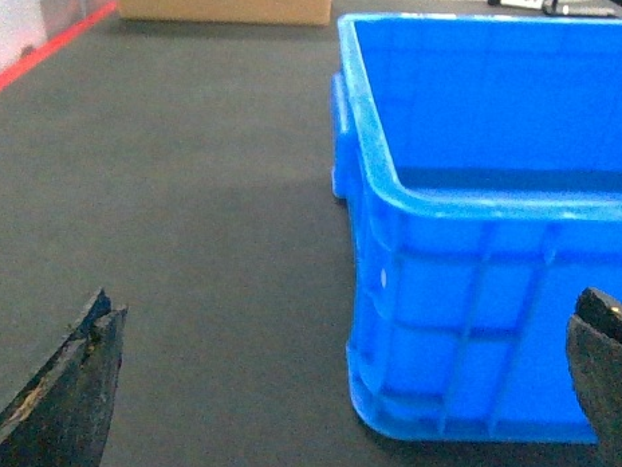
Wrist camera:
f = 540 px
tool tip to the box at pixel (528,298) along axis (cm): 11.8
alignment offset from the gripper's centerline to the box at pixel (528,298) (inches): 4.0 to the right / 4.1 down
